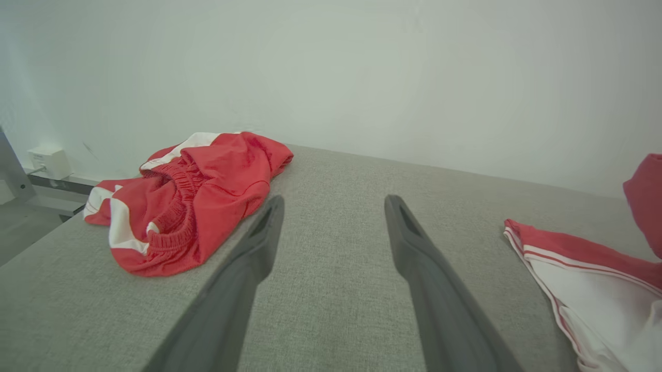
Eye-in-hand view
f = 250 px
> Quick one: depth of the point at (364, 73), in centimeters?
Approximately 55.2 centimeters.
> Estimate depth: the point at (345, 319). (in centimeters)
Approximately 19.5 centimeters.
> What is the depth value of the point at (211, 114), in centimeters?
Approximately 62.7 centimeters.
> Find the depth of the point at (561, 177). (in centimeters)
Approximately 62.2 centimeters.
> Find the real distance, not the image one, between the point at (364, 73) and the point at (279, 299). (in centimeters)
Approximately 51.4 centimeters.
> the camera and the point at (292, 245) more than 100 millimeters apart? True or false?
True.
